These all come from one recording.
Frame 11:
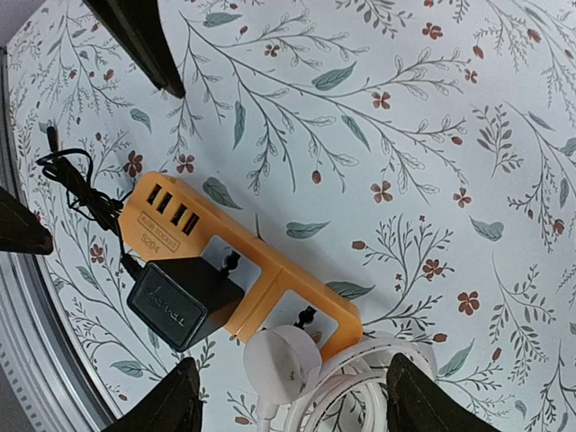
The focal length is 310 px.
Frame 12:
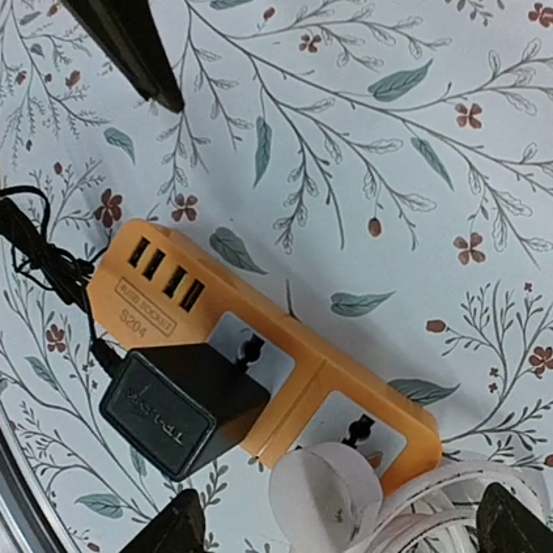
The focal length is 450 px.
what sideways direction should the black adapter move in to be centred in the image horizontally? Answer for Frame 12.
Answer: Right.
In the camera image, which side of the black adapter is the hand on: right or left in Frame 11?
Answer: Right.
